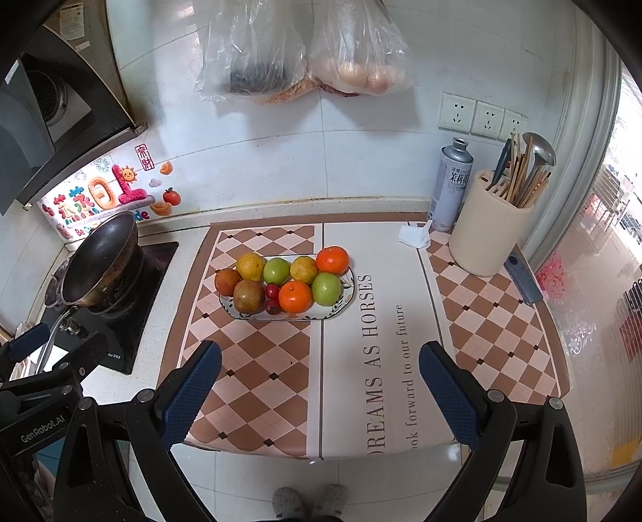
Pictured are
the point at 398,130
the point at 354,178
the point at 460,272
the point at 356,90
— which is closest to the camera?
the point at 356,90

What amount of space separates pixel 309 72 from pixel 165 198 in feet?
1.75

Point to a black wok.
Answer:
[102,261]

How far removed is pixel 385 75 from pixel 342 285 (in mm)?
405

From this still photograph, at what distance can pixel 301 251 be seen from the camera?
1.915 feet

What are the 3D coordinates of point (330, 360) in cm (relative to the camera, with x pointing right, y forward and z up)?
(2.0, 41.7, -15.3)

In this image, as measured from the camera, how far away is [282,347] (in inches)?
17.30

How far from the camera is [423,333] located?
0.43 meters

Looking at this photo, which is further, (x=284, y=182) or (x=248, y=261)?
(x=284, y=182)

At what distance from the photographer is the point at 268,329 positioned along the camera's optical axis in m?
0.46

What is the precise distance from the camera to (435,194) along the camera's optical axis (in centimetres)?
54.0

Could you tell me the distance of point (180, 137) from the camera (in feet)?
1.52

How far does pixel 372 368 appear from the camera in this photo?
40.1 centimetres

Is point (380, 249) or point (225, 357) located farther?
point (380, 249)

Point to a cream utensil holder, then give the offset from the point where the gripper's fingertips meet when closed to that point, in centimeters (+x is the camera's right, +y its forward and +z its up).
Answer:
[488,229], offset (33.6, 27.7, 12.3)

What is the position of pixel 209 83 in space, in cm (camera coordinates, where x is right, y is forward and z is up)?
(-17.1, 27.3, 29.4)

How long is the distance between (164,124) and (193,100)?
0.336ft

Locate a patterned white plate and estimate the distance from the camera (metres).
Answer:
(345, 303), 0.452 metres

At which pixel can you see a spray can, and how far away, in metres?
(450, 183), 0.481 metres

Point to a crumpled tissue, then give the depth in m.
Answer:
(415,235), 0.572 m

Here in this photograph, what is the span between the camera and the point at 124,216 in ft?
1.73

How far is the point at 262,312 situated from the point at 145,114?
1.833 ft
